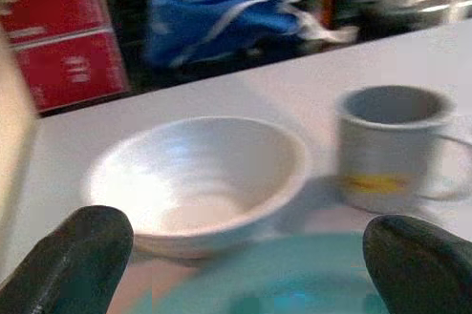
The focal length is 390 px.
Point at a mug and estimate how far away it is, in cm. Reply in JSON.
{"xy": [390, 169], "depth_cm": 28.2}
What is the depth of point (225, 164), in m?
0.35
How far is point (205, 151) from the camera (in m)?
0.35
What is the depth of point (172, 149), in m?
0.34
